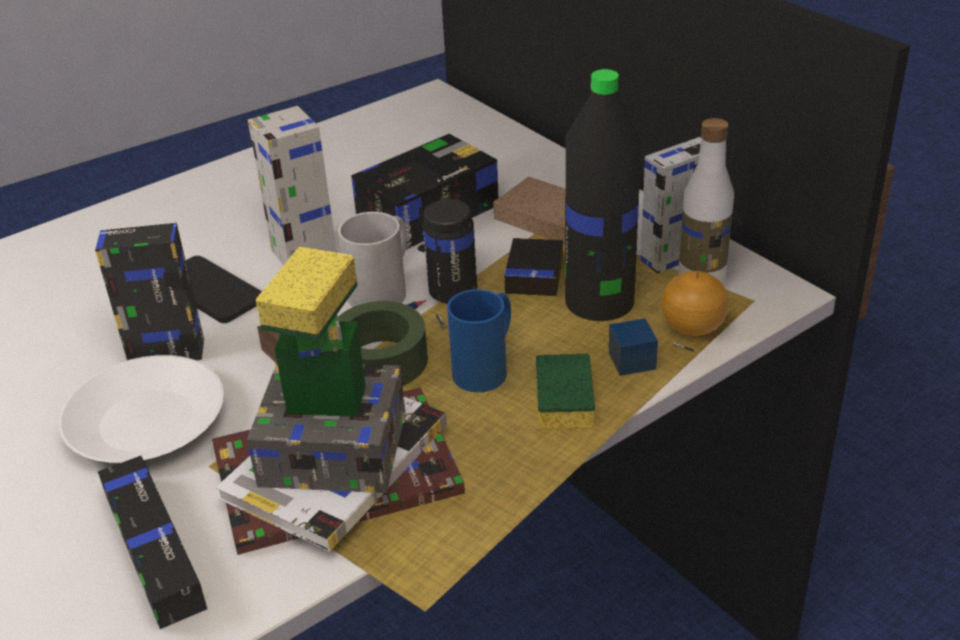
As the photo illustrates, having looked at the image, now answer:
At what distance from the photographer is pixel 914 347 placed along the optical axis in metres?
2.571

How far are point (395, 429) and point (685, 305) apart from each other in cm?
38.9

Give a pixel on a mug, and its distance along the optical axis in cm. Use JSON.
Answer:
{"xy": [478, 339], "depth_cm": 130.3}

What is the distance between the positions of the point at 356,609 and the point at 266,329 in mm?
1083

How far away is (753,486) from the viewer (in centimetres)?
180.8

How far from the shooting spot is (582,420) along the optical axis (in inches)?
50.61

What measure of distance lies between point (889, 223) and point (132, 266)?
2196mm

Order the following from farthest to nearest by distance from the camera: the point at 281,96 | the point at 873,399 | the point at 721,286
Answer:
1. the point at 281,96
2. the point at 873,399
3. the point at 721,286

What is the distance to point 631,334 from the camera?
53.25 inches

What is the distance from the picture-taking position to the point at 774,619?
1.907 m

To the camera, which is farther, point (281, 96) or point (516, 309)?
point (281, 96)

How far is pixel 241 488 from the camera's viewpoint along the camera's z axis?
1.194 m

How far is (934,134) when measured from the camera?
131.29 inches

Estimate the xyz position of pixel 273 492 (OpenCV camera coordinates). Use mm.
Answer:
(-211, 176, 1187)

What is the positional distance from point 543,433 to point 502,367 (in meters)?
0.102

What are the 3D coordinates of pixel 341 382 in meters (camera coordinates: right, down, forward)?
(-0.137, 0.062, 1.146)

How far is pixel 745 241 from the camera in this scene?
160.0 centimetres

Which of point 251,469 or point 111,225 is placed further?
point 111,225
